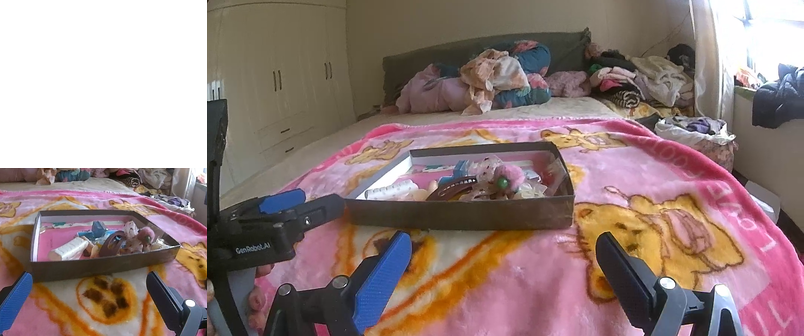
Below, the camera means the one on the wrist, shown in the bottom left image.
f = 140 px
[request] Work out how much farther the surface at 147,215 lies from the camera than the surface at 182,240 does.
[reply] 141 millimeters
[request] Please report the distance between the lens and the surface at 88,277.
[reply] 225 millimeters
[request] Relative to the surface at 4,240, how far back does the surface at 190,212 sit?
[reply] 952 millimeters
